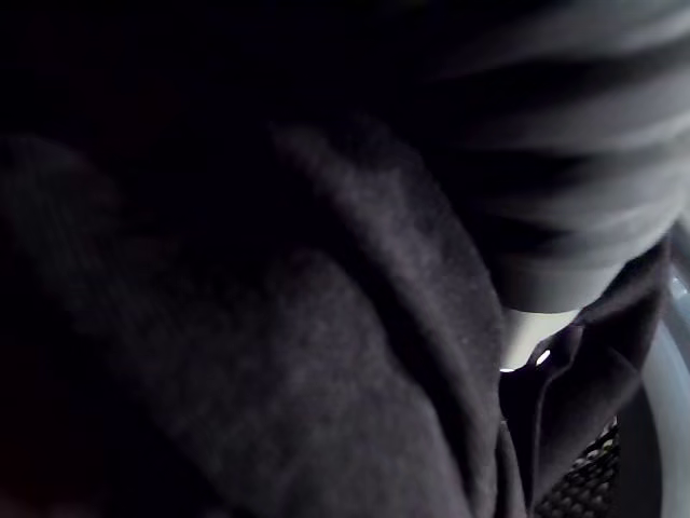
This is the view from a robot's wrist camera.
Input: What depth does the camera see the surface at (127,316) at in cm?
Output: 4.2
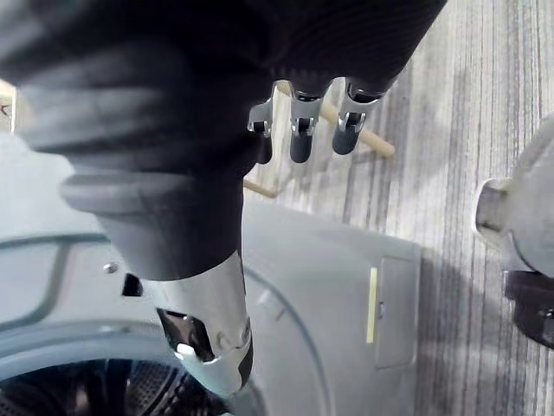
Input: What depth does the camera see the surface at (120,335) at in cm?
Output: 21.9
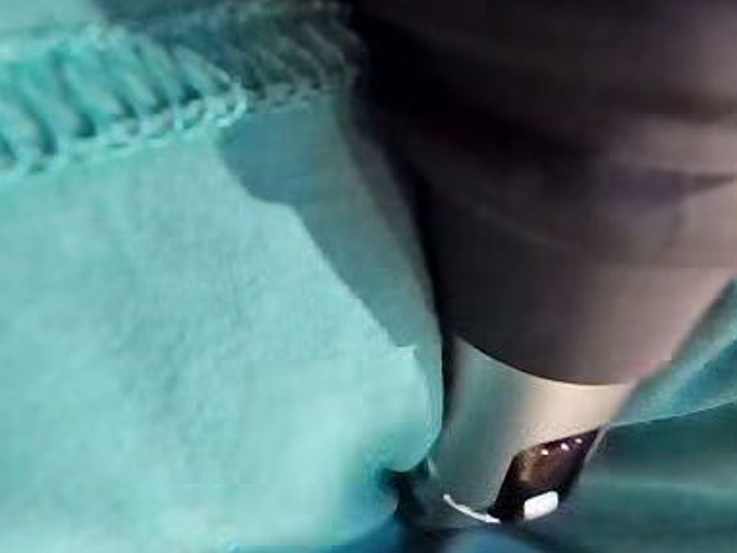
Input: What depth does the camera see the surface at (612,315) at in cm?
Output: 7.5
